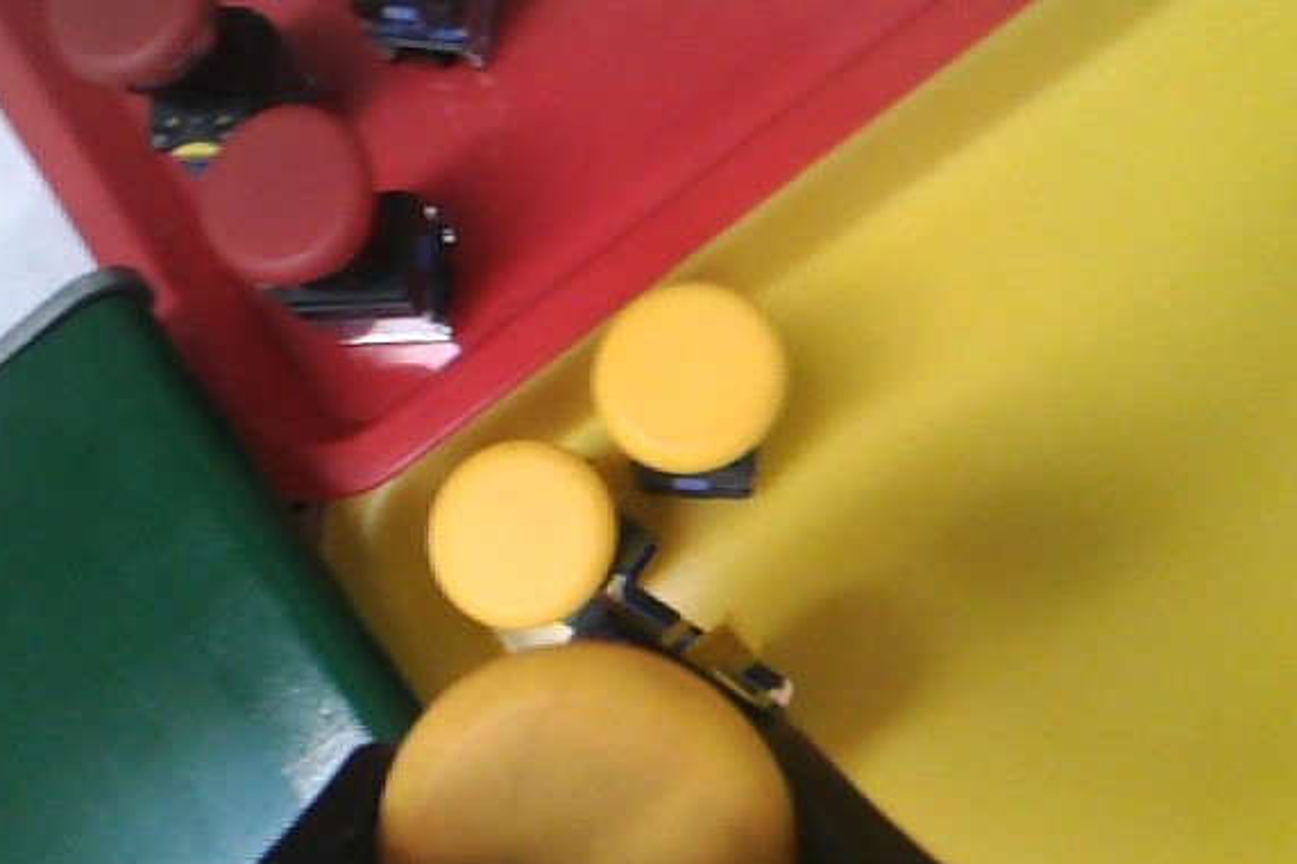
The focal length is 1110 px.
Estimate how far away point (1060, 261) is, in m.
0.282
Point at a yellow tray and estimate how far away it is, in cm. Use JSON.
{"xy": [1012, 556], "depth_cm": 27.6}
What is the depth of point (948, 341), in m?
0.285
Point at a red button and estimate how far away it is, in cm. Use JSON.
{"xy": [286, 202], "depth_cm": 23.3}
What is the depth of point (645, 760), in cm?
9.5
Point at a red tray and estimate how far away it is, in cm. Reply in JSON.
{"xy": [624, 125], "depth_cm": 30.2}
